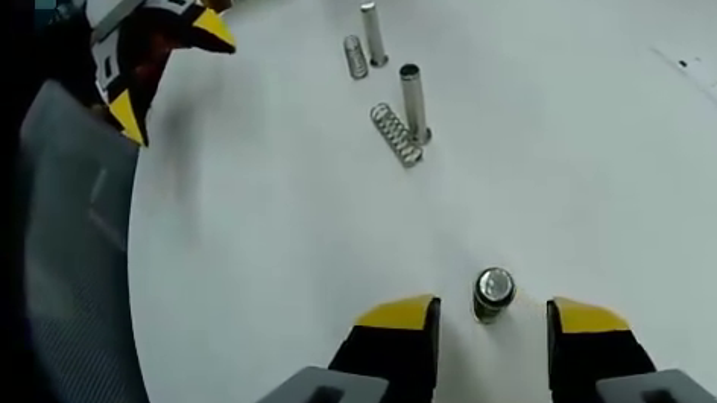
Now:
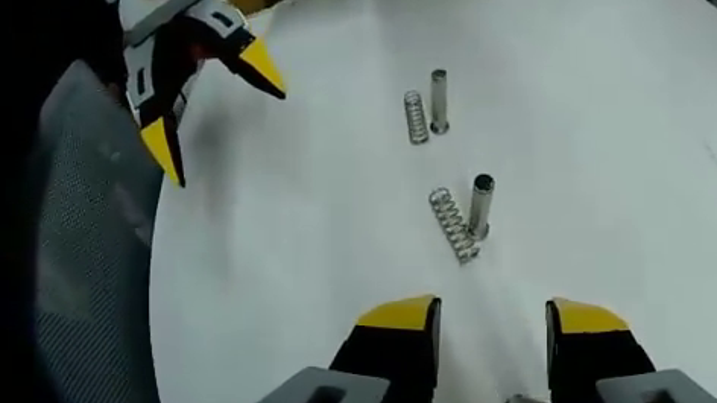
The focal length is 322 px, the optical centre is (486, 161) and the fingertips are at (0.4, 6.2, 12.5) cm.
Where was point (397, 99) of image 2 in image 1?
[339, 50]
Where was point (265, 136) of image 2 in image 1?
[224, 111]
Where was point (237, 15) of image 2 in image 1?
out of view
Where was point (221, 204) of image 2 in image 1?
[188, 182]
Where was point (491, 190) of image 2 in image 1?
[418, 78]
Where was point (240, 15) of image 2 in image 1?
out of view
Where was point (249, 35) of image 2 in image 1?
[201, 8]
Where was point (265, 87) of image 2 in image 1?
[217, 47]
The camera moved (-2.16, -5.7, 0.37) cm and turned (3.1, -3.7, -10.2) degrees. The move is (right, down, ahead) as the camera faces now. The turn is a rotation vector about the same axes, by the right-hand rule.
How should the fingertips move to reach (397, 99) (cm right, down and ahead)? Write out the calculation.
Match in image 1: (339, 50)
Lens distortion: too large to triangulate
Depth by eye ≈ 28.9 cm
Right of the camera ≈ -8.4 cm
Down from the camera ≈ -5.8 cm
Offset = (right, down, depth) − fingertips = (-8.4, -5.8, 28.9) − (0.4, 6.2, 12.5) = (-8.8, -12.0, 16.4) cm
Between the fingers? no
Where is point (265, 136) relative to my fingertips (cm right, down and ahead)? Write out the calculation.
Match in image 1: (224, 111)
Lens distortion: too large to triangulate
Depth by eye ≈ 24.7 cm
Right of the camera ≈ -20.6 cm
Down from the camera ≈ -2.4 cm
Offset = (right, down, depth) − fingertips = (-20.6, -2.4, 24.7) − (0.4, 6.2, 12.5) = (-21.0, -8.6, 12.2) cm
Between the fingers? no
